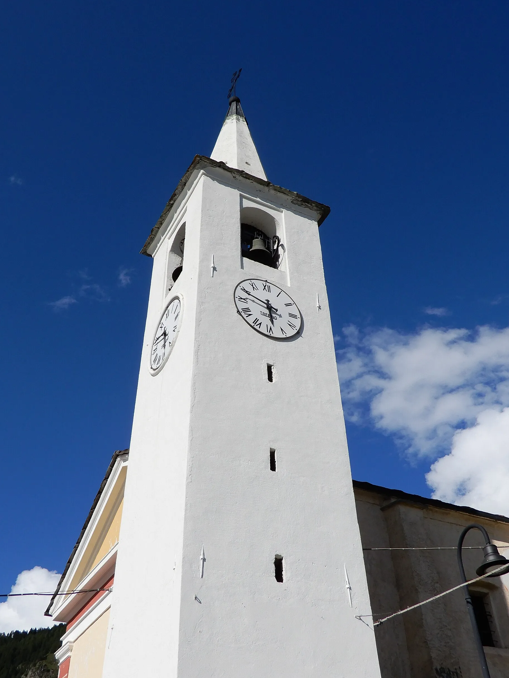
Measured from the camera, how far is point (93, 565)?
1473 centimetres

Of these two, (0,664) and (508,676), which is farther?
(0,664)

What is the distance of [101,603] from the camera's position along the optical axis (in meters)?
13.3

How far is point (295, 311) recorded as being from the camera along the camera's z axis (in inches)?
483

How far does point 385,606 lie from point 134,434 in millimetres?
5789

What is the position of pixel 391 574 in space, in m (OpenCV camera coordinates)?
(2.73, 4.68, 12.67)

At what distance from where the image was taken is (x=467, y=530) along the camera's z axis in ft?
28.0

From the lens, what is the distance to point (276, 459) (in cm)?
989

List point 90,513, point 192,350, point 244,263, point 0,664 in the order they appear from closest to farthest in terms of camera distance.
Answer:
1. point 192,350
2. point 244,263
3. point 90,513
4. point 0,664

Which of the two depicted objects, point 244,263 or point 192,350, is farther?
point 244,263

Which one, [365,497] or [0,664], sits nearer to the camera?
[365,497]

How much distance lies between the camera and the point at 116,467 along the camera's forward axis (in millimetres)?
13967

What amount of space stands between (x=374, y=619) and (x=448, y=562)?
85.6 inches

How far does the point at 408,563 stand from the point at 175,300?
6911 mm

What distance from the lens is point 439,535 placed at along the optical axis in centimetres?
1379

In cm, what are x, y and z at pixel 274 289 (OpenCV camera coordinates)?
(39, -96, 1240)

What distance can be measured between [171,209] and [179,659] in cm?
1029

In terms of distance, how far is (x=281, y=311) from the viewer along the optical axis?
39.6 feet

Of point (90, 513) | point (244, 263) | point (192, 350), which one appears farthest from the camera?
point (90, 513)

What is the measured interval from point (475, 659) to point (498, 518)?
13.0ft

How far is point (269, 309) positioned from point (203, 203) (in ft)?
9.54

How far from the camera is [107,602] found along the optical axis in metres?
12.9

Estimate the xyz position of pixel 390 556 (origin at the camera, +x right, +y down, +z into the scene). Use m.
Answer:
(2.76, 4.43, 12.94)
